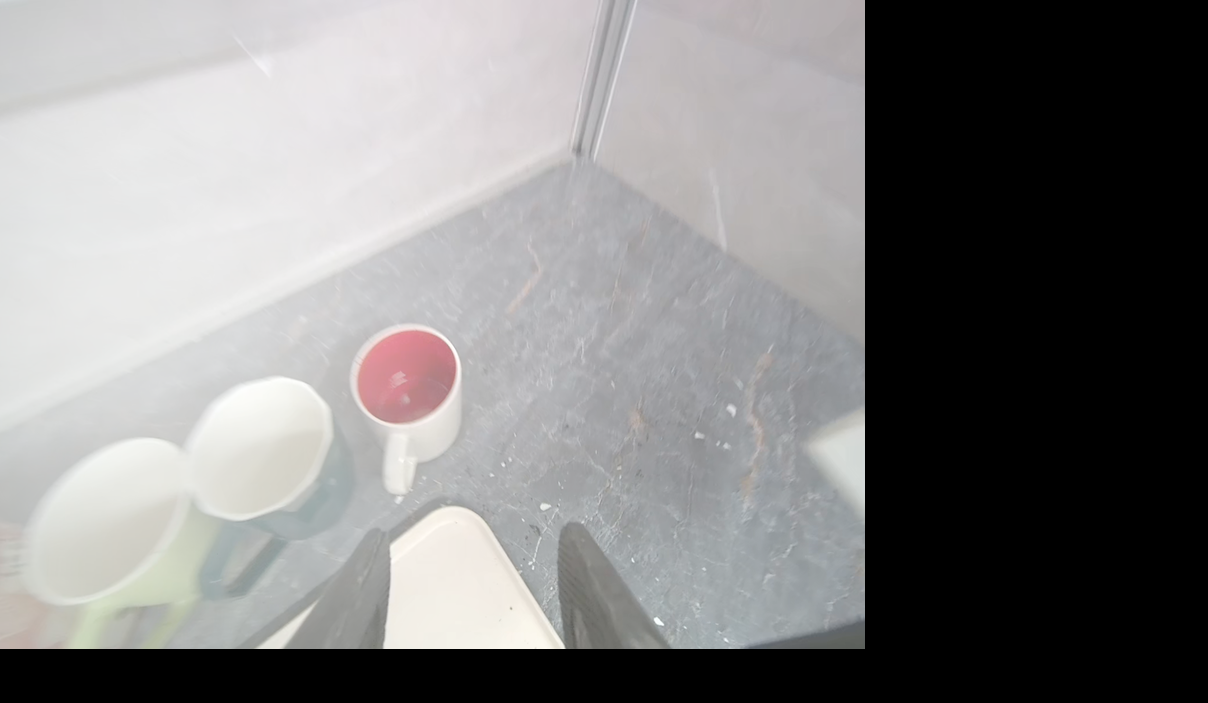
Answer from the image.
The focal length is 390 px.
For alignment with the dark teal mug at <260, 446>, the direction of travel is left.
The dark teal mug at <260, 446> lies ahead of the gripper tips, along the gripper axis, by 14 cm.
